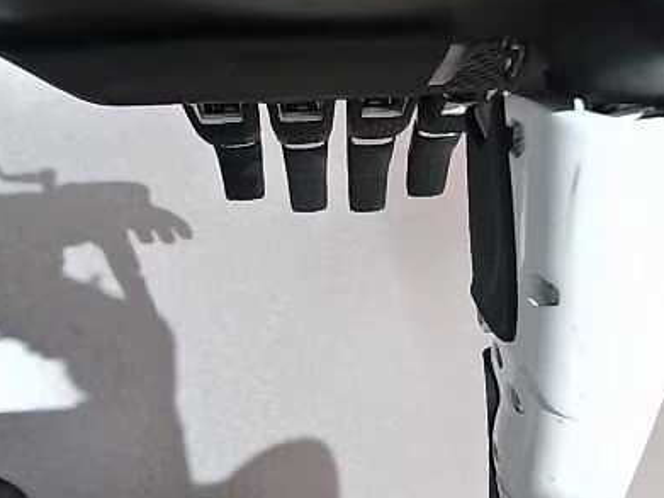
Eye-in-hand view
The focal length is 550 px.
estimated 3D distance, pixel (654, 492) to pixel (284, 252): 35 in
pixel (21, 148) camera distance: 23 in
pixel (272, 345) depth from viewpoint: 28 in
estimated depth of pixel (218, 373): 26 in
distance pixel (21, 148) to pixel (272, 345): 14 in
d(pixel (197, 206), pixel (311, 235)): 6 in
depth to pixel (311, 235): 29 in
